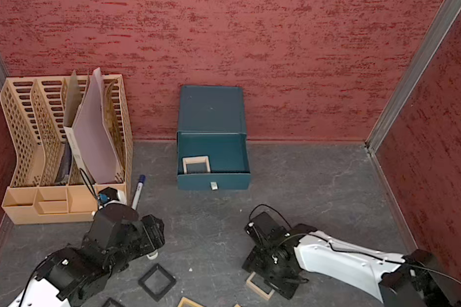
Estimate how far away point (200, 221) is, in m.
1.031
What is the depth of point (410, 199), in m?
1.081
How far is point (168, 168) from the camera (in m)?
1.161
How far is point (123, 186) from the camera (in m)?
1.000
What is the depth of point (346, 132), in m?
1.246
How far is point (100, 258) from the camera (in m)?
0.559
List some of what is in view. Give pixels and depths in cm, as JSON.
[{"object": "pink paper folder", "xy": [94, 128], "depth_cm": 85.4}]
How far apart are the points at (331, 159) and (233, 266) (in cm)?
53.1
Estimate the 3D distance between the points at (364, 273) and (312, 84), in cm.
72.1
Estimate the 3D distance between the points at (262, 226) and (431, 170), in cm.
58.8
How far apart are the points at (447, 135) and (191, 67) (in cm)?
70.4
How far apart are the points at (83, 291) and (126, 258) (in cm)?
16.8
